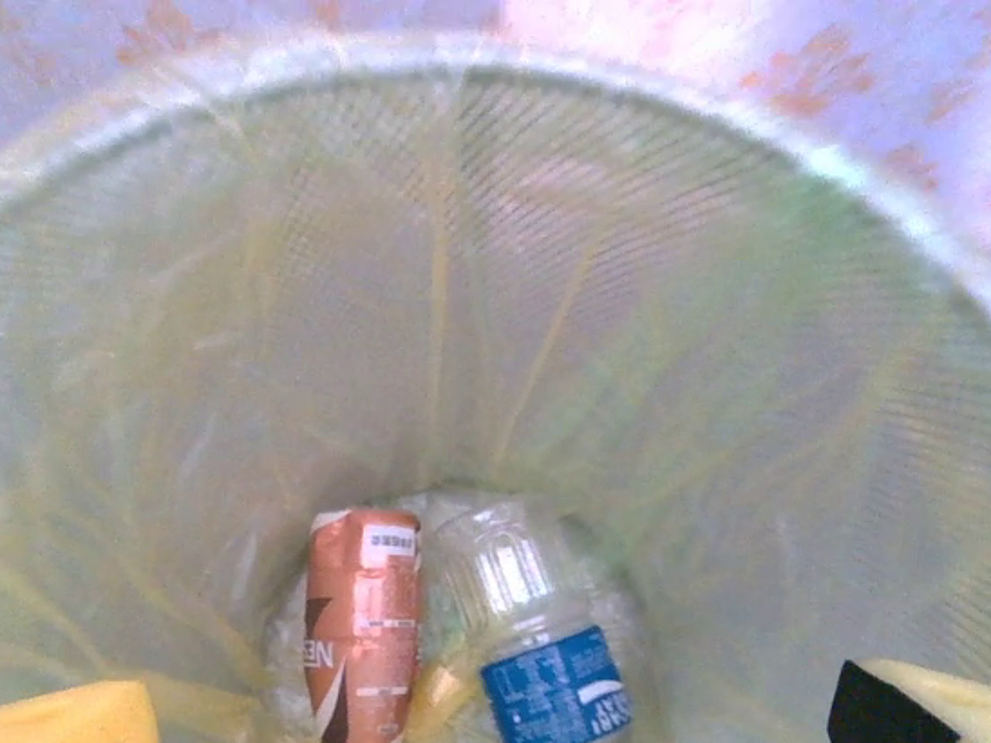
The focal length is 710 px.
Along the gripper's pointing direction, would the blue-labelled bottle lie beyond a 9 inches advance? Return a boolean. false
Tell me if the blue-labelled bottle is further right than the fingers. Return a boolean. true
